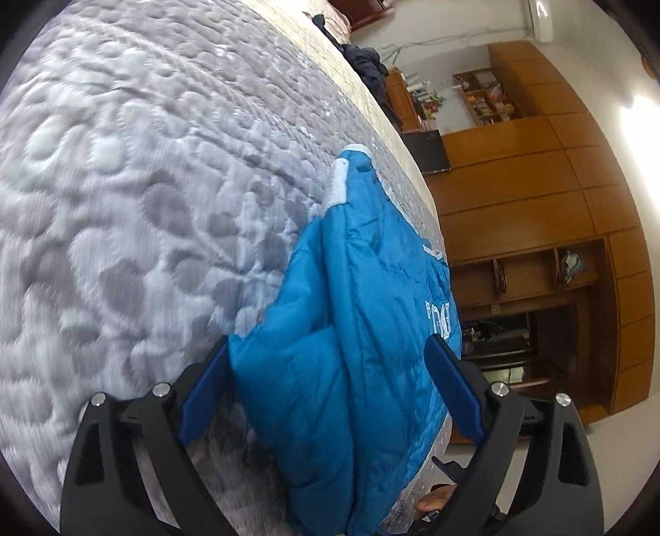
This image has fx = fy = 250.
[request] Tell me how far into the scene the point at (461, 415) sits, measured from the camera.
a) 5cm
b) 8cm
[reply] b) 8cm
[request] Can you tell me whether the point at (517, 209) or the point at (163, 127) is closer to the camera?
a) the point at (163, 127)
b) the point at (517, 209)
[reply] a) the point at (163, 127)
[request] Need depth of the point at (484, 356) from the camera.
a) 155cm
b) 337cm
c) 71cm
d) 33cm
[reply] b) 337cm
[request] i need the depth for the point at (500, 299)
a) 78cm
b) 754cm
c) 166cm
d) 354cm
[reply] c) 166cm
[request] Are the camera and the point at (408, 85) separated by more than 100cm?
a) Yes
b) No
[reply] a) Yes
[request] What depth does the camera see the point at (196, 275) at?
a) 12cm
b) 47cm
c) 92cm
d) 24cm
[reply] a) 12cm
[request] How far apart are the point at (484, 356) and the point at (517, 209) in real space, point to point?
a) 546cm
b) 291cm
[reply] b) 291cm
